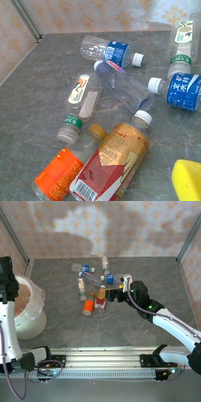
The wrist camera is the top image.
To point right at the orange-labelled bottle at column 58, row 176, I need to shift 1.5 in to the left and 6.6 in down.
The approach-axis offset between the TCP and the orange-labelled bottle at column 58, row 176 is 5.6 in.
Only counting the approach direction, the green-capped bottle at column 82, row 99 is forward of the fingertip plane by 10.8 in.
